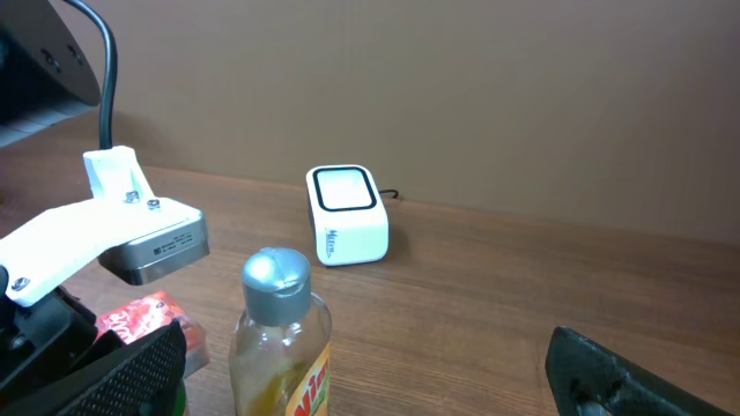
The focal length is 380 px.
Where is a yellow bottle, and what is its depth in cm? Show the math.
Position in the image: (279, 348)
Edge pixels: (235, 331), (331, 331)
Size in pixels = 331 - 235 = 96 px
Actual size ≈ 4.8 cm
Distance from the camera = focal length × actual size / size in pixels = 380 × 4.8 / 96 = 19.0 cm
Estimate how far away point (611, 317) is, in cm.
39.4
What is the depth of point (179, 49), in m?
0.631
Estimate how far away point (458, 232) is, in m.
0.548
